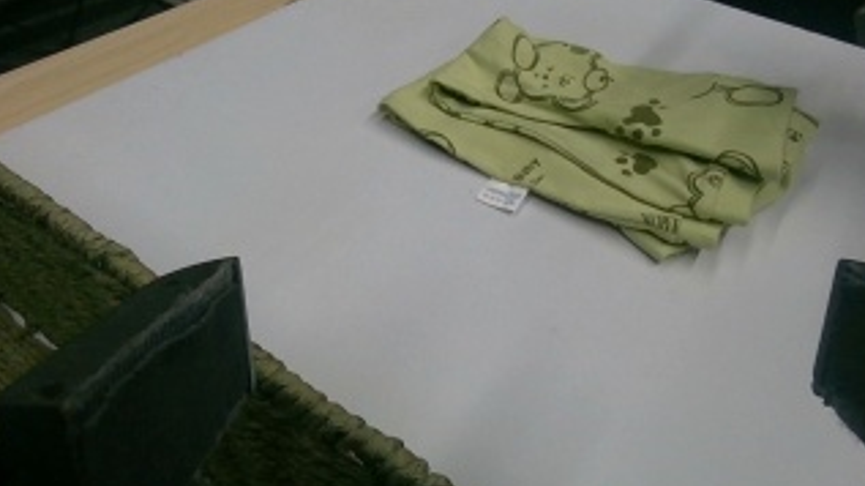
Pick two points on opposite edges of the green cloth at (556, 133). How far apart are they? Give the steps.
Physical size ≈ 25.7 cm
Edge pixels: (391, 93), (783, 188)
Apparent size = √((783 − 391)² + (188 − 93)²) = 403 px
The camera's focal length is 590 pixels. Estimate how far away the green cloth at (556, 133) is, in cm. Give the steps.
Depth = focal length × physical size / apparent size = 590 × 25.7 / 403 = 37.6 cm
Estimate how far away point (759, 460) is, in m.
0.26
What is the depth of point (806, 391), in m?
0.28
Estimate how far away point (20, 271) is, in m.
0.20
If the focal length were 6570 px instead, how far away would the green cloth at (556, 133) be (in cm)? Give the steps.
Depth = focal length × physical size / apparent size = 6570 × 25.7 / 403 = 419.0 cm
